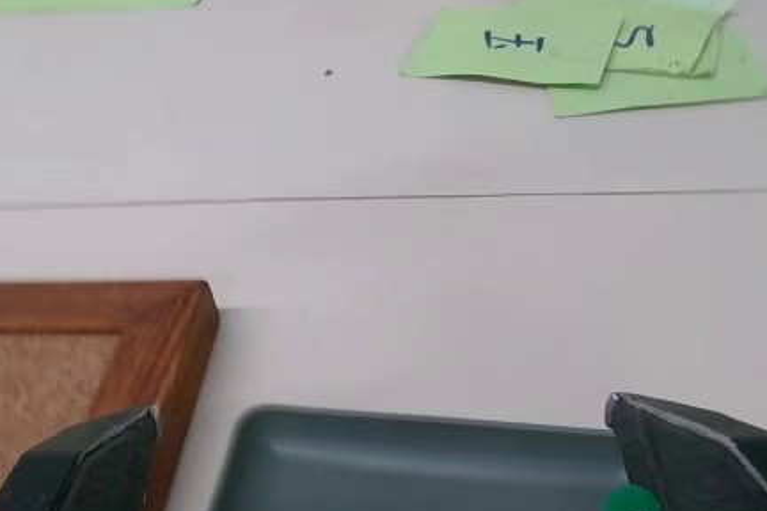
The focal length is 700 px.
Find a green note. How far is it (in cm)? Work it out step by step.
Position in the image: (553, 39)
Edges: (426, 30), (613, 43)
Size in the image = sqrt((613 - 426)^2 + (43 - 30)^2) = 187 px
True size ≈ 7.9 cm
Depth = focal length * true size / size in the image = 700 * 7.9 / 187 = 29.6 cm
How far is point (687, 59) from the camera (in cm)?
26.8
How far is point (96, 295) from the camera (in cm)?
19.0
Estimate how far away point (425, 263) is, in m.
0.210
